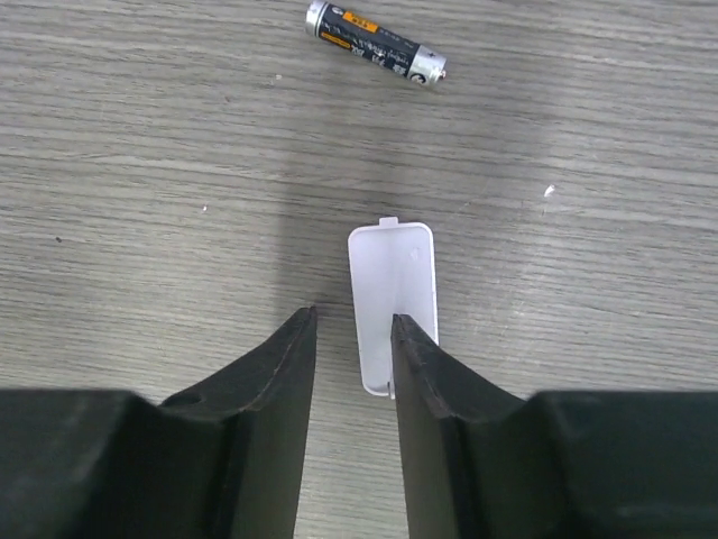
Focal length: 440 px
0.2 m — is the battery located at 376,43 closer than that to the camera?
Yes

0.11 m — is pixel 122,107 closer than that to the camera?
No

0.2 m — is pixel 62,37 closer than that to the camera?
Yes

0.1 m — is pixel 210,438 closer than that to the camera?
Yes

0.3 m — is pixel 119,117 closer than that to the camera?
Yes

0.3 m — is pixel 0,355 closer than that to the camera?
Yes

